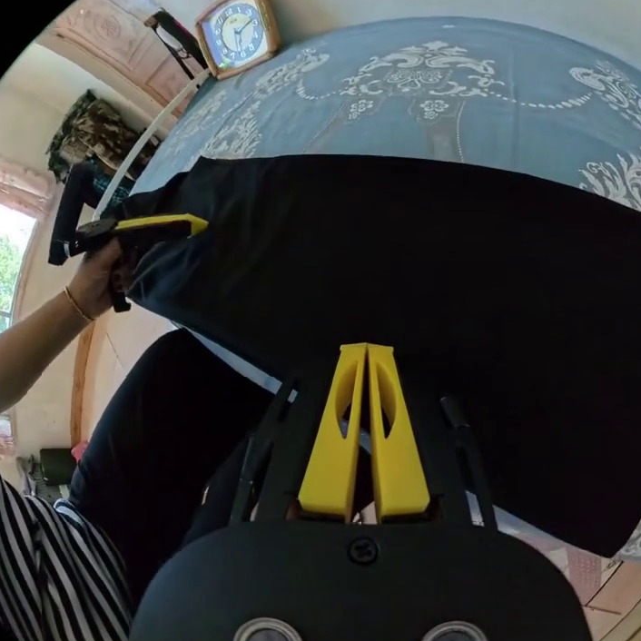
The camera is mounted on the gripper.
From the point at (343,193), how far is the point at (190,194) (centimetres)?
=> 33.9 centimetres
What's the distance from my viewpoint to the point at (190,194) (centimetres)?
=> 41.9 centimetres
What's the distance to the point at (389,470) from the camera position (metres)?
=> 0.060 metres
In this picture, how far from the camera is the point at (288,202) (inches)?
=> 10.6 inches
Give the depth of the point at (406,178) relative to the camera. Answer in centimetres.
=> 20.8 centimetres
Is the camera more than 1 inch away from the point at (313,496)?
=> Yes
